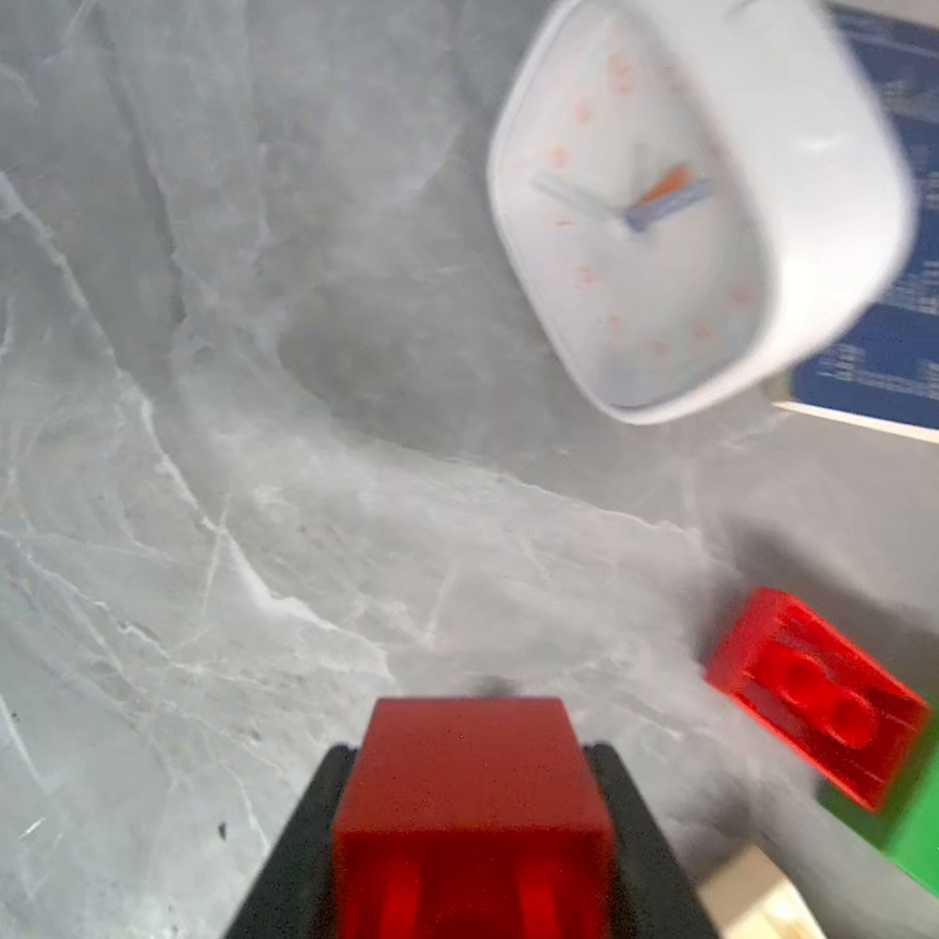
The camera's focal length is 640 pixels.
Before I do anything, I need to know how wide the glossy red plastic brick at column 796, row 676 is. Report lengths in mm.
31 mm
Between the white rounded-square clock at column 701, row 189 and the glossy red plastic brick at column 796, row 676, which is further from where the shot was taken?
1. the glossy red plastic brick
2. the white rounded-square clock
1
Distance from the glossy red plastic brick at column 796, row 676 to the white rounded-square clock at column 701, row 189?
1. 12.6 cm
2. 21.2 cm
1
